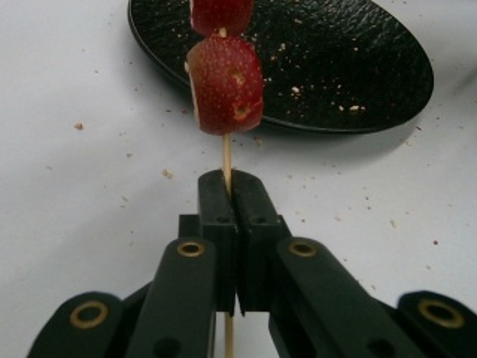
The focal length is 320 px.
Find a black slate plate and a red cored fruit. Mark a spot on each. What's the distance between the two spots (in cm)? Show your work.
Black slate plate: at (349, 75), depth ≈ 21.9 cm
Red cored fruit: at (221, 60), depth ≈ 7.8 cm
Gap in the image plane ≈ 10.9 cm
Depth gap = 21.9 − 7.8 = 14.1 cm
Straight-line distance = √(gap in the image plane² + depth gap²) = √(10.9² + 14.1²) = 17.8 cm
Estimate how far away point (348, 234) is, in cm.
15.5
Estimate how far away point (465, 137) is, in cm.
21.3
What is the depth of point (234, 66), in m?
0.08
